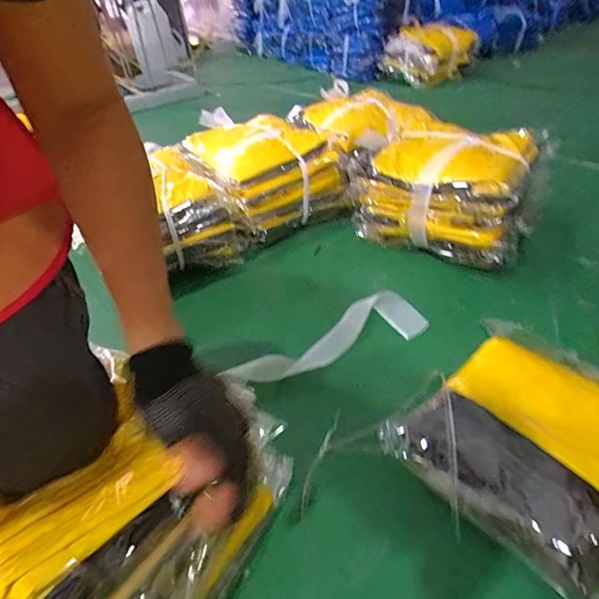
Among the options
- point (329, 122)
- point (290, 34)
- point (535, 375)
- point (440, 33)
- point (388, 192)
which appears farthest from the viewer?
point (290, 34)

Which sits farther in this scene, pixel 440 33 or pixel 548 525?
pixel 440 33

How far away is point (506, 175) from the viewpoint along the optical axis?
2.555 ft

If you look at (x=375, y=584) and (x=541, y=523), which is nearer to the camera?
(x=541, y=523)

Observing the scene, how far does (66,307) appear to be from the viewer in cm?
39.8

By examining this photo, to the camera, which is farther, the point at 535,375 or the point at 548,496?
the point at 535,375

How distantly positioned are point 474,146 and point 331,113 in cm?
40.9

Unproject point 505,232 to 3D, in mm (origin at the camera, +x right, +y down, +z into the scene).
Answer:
(355, -114, 750)

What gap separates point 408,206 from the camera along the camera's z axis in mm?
838

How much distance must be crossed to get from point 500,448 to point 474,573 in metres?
0.13

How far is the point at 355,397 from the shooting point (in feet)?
2.09

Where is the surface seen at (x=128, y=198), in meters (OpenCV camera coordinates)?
(-0.135, -0.080, 0.350)

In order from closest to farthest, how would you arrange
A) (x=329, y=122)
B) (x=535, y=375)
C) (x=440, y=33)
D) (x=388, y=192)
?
1. (x=535, y=375)
2. (x=388, y=192)
3. (x=329, y=122)
4. (x=440, y=33)

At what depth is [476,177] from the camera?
2.569 ft

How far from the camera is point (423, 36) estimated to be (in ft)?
6.47

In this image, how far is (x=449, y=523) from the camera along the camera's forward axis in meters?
0.45

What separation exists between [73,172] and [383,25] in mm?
2017

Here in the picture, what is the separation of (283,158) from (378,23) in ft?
4.46

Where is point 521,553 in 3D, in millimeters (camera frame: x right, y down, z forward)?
(216, 247, 407)

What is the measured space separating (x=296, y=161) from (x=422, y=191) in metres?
0.30

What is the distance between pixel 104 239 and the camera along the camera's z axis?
0.35 metres

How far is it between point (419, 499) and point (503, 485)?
0.10 m

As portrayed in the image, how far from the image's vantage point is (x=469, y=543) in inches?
17.08
